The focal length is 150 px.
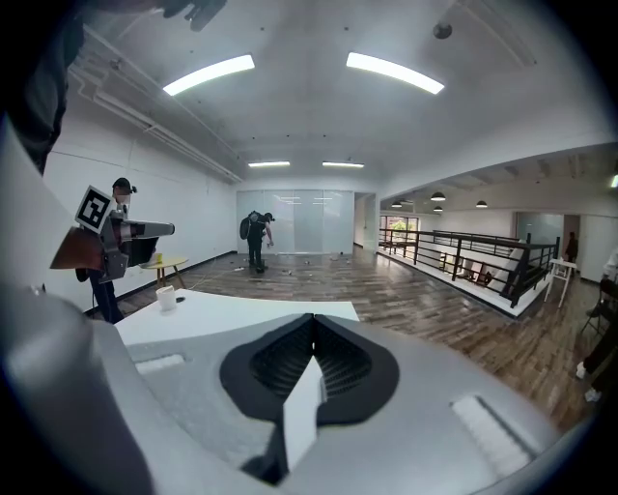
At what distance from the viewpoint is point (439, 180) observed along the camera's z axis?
7.318 ft

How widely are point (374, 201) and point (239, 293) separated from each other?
15.808 feet

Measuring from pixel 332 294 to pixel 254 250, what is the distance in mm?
1932

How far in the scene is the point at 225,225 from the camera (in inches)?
171.80

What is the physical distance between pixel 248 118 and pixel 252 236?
273.7 cm

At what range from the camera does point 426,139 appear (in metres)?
2.291

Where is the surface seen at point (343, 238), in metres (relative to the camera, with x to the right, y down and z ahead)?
(0.999, -0.271, 4.937)

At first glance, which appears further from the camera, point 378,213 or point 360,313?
point 378,213

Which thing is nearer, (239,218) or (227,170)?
(227,170)

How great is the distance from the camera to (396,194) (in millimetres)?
3883

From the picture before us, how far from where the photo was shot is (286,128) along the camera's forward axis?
3062 mm

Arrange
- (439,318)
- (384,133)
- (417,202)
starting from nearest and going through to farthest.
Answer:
(439,318)
(384,133)
(417,202)

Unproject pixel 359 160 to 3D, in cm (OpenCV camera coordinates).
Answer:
(154.0, -288.6, 442.1)

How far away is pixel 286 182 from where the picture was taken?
4.625 m

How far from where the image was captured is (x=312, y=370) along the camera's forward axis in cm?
27.7

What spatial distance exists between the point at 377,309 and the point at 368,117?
3791 mm

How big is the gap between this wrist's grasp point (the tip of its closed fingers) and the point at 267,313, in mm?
463

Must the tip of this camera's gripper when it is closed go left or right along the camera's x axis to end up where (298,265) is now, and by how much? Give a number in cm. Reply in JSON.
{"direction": "left", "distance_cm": 37.5}

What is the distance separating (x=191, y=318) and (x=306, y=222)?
457.3 centimetres

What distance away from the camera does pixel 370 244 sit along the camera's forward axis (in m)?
5.219

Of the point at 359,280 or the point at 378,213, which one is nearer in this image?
the point at 359,280

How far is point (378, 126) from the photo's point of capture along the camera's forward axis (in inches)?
108.72

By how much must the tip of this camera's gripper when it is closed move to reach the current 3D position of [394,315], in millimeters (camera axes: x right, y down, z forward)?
(960, 772, 1408)

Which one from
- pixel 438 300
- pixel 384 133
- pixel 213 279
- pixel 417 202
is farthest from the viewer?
pixel 417 202

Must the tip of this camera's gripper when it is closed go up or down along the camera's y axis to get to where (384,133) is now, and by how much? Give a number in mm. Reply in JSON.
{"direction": "up", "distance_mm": 2956}

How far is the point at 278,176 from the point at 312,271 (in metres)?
3.430

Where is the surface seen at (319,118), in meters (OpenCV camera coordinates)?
(0.113, -2.923, 2.714)
